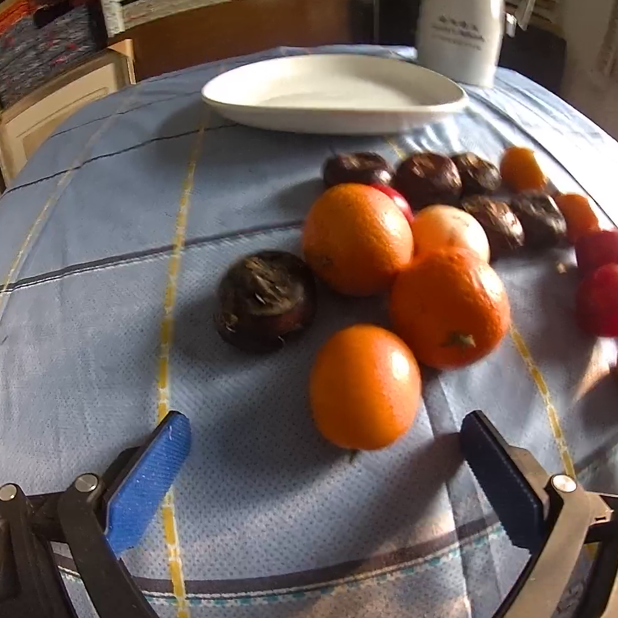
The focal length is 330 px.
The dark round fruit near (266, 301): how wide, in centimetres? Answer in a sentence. The dark round fruit near (266, 301) has a width of 3.8 centimetres.
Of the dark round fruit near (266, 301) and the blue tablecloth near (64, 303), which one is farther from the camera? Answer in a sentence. Checking the blue tablecloth near (64, 303) against the dark round fruit near (266, 301), the farther from the camera turns out to be the blue tablecloth.
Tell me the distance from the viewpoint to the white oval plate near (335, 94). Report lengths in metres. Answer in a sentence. The white oval plate near (335, 94) is at a depth of 0.292 metres.
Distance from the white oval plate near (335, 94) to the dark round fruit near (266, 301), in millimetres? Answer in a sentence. Measured point to point, the dark round fruit near (266, 301) and the white oval plate near (335, 94) are 300 millimetres apart.
